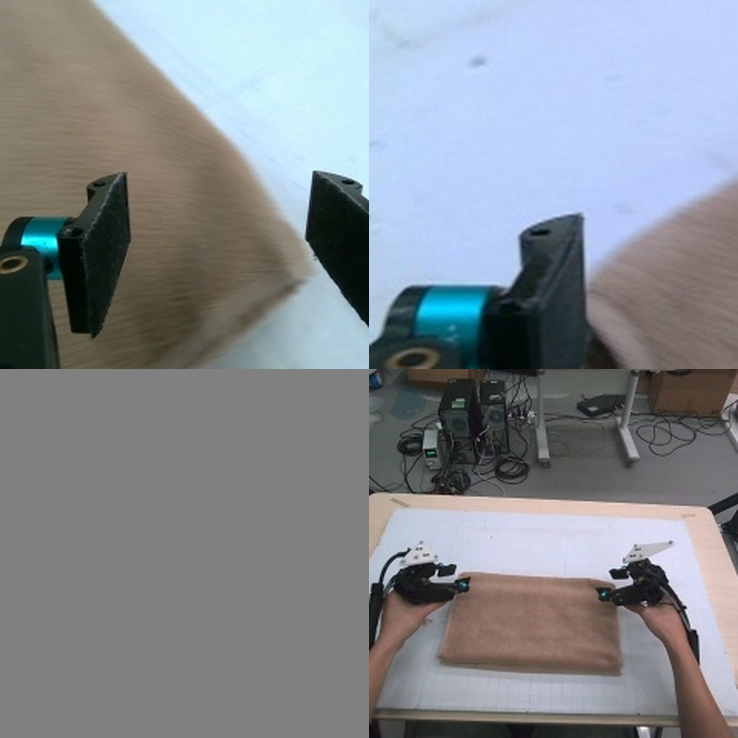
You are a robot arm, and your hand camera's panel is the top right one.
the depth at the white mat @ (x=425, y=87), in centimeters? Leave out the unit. 24.5
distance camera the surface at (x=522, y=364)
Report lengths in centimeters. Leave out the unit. 7.5
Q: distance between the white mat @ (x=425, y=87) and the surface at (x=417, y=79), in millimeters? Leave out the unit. 7
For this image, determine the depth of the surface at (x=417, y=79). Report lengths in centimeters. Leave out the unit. 24.9
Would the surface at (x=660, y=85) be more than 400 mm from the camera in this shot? no
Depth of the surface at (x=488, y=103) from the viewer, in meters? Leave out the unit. 0.236
